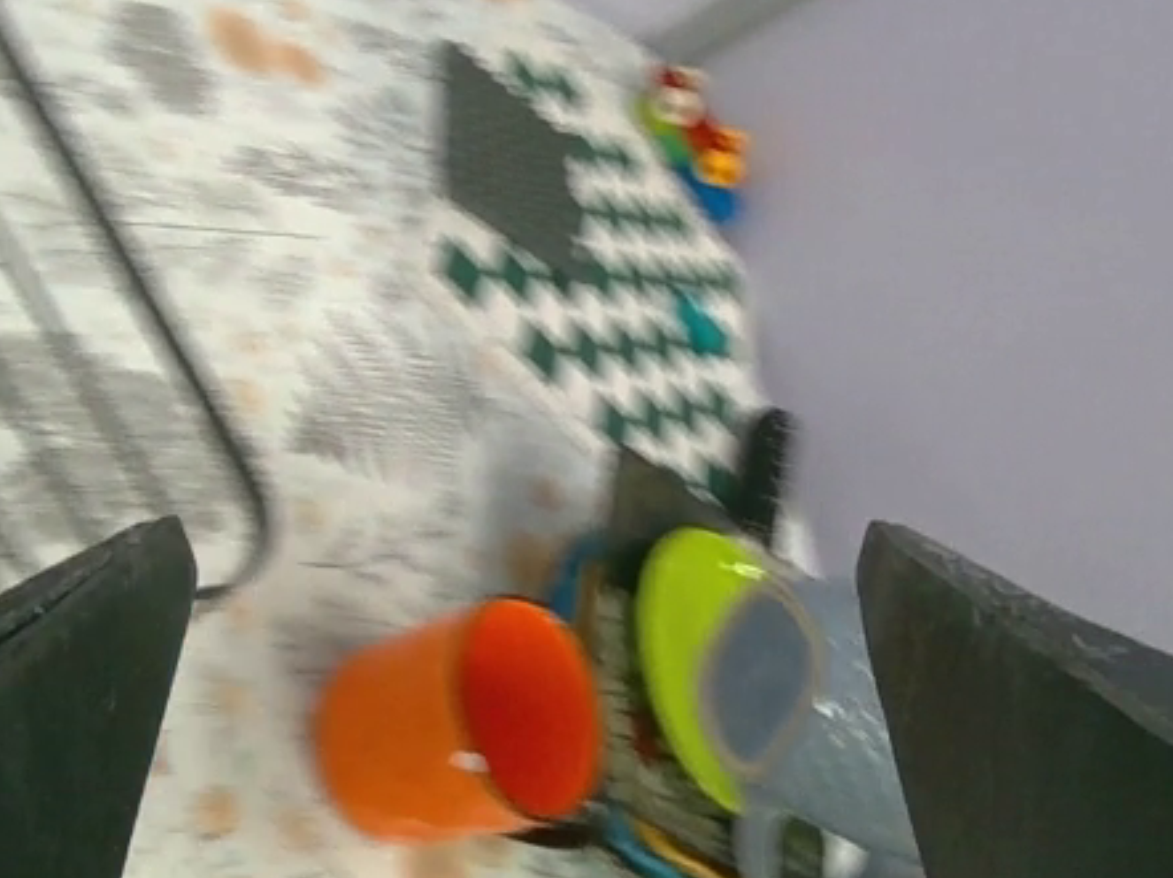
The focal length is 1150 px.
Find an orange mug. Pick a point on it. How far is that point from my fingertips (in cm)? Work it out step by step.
Where the fingertips would meet: pixel (516, 546), depth ≈ 14.9 cm
Orange mug: pixel (455, 733), depth ≈ 41.1 cm
Forward = object depth - fingertip depth = 41.1 - 14.9 = 26.2 cm
Right of the fingertips ≈ -2.6 cm
Down from the fingertips ≈ 10.1 cm
Distance = √(forward² + right² + down²) = √(26.2² + (-2.6)² + 10.1²) = 28.2 cm
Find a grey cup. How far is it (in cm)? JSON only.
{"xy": [789, 696], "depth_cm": 24.9}
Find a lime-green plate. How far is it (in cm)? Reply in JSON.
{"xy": [704, 568], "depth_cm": 60.7}
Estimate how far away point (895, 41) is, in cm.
92.3
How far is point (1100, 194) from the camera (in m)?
0.828
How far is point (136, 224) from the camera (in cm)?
48.6
